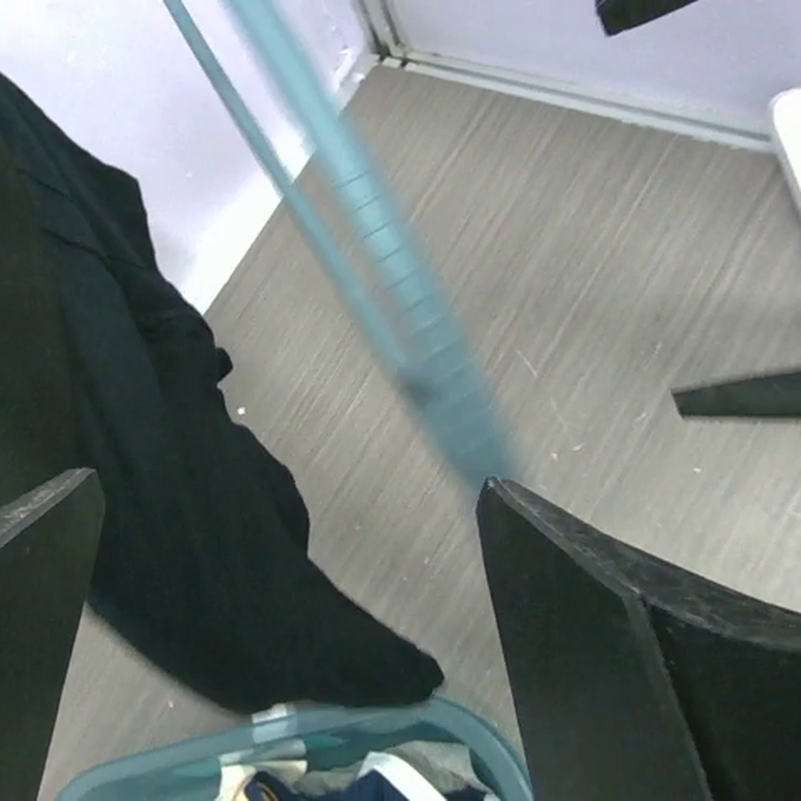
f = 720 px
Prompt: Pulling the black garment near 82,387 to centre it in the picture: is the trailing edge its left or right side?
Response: left

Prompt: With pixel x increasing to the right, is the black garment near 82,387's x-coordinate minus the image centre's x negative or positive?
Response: negative

